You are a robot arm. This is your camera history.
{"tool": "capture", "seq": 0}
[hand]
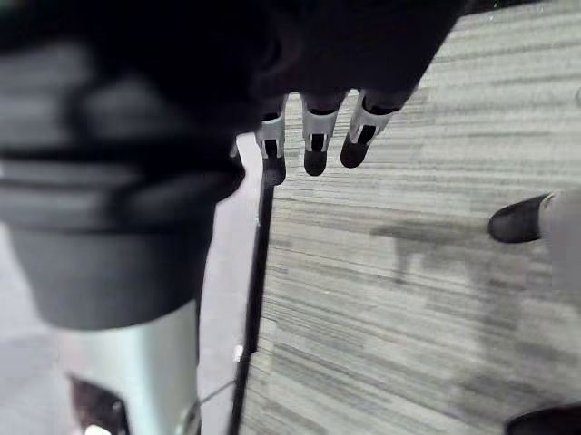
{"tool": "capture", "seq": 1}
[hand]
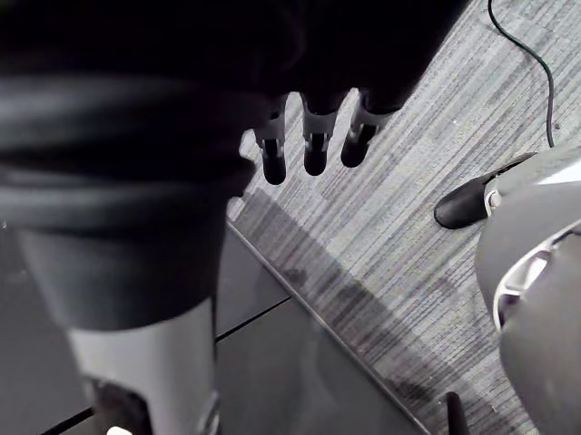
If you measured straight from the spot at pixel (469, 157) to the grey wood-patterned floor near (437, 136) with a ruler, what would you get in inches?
2.8 inches.
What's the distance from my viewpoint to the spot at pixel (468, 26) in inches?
19.7 inches.
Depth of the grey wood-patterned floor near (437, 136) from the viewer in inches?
21.3 inches.
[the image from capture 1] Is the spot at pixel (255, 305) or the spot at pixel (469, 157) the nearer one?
The spot at pixel (255, 305).
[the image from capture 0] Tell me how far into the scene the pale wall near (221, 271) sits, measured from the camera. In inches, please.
24.8 inches.
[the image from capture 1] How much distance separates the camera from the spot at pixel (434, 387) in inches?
22.2 inches.
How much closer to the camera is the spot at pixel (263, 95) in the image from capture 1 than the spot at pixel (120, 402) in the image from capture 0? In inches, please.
1.7 inches.
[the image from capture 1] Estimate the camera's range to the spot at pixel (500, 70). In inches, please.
19.2 inches.
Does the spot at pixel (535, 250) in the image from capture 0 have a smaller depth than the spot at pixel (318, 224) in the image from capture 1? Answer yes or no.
Yes.
